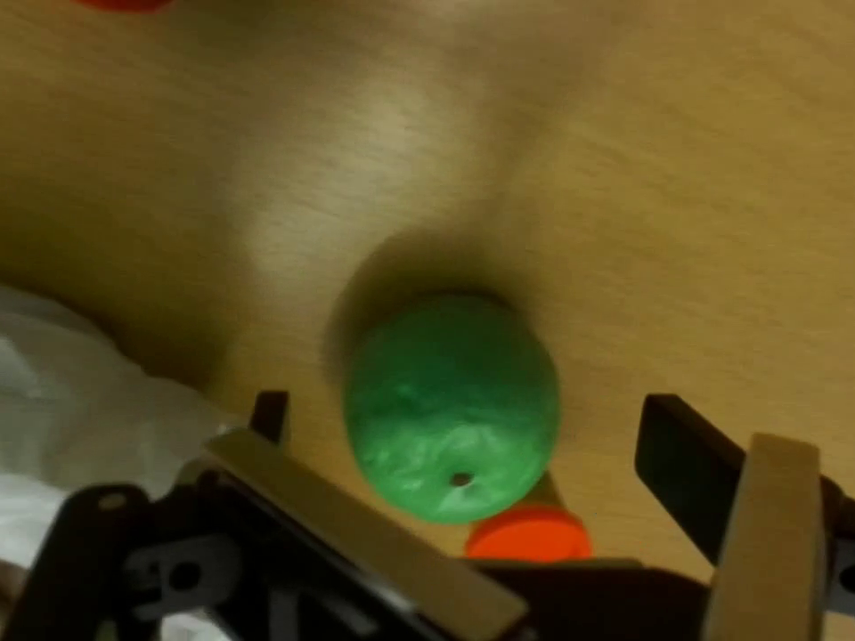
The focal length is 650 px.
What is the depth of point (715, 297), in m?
0.258
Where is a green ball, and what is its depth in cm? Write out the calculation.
Pixel: (452, 412)
Edges: (403, 313), (505, 508)
Size in the image = sqrt((505 - 403)**2 + (508 - 313)**2) = 220 px
Real size ~ 7.5 cm
Depth = focal length * real size / size in the image = 650 * 7.5 / 220 = 22.2 cm
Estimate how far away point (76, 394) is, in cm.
20.0
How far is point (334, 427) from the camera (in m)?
0.297
